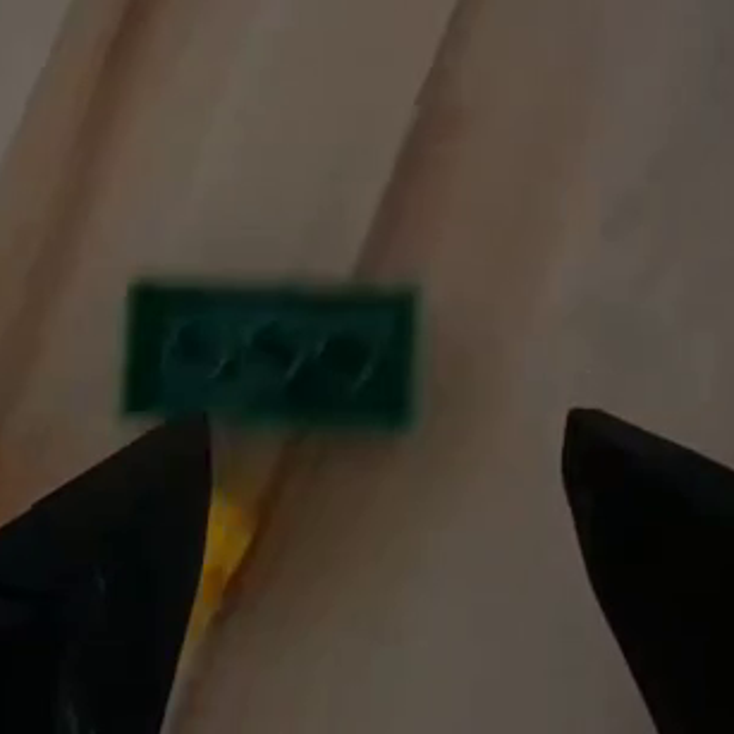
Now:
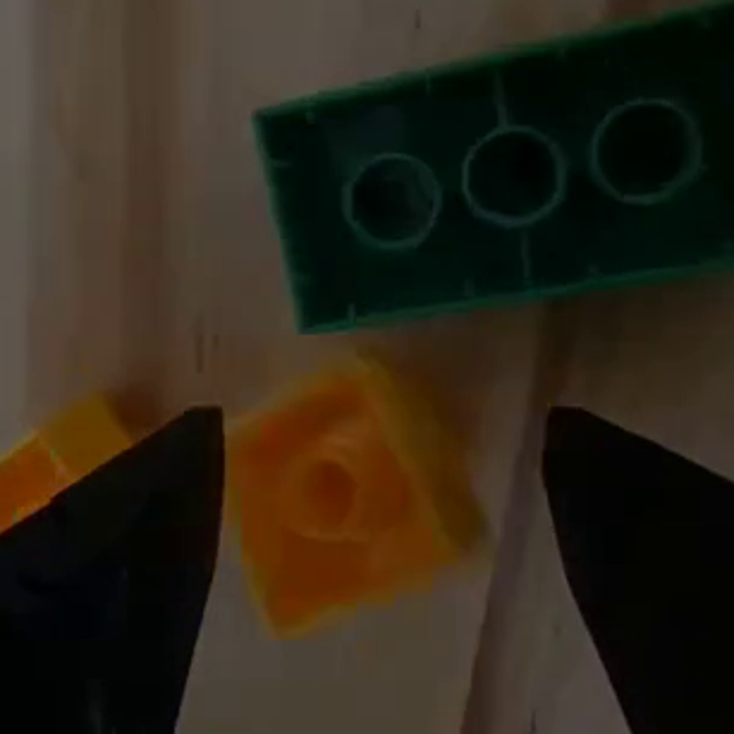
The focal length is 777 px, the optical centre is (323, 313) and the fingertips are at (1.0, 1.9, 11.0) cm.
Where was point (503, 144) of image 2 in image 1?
[269, 333]
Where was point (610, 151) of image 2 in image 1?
[327, 352]
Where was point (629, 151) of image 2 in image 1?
[338, 354]
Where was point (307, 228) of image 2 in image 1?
[142, 351]
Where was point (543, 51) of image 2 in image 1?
[298, 294]
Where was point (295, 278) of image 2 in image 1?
[126, 381]
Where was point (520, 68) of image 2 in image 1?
[284, 299]
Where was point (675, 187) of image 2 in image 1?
[357, 380]
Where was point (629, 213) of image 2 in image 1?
[330, 383]
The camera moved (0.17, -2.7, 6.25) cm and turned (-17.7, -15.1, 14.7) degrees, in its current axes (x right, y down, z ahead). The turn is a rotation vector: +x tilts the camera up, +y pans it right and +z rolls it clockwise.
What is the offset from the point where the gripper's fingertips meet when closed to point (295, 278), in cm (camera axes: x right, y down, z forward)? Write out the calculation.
In image 1: (126, 381)
Lens distortion: small
Without the rotation = (126, 381) rotated by (17.7, 15.1, -14.7) degrees = (325, 162)
Disparity in y = 162 - 278 = -116 px
Pixels from centre = 162 - 313 = -151 px
Depth = (focal length * move down - pixels from centre * move ahead) / disparity = (777 * (-2.7) - (-151) * 6.25) / (-116) = (-2097.9 - (-943.75)) / (-116) = -1154.15 / (-116) = 9.9 cm
Right of the camera = (x - centre x) * depth / focal length = (295 - 323) * 9.9 / 777 = -0.4 cm
Down from the camera = (y - centre y) * depth / focal length = (278 - 313) * 9.9 / 777 = -0.4 cm
Offset = (right, down, depth) - fingertips = (-0.4, -0.4, 9.9) - (1.0, 1.9, 11.0) = (-1.4, -2.3, -1.1) cm
Between the fingers? no
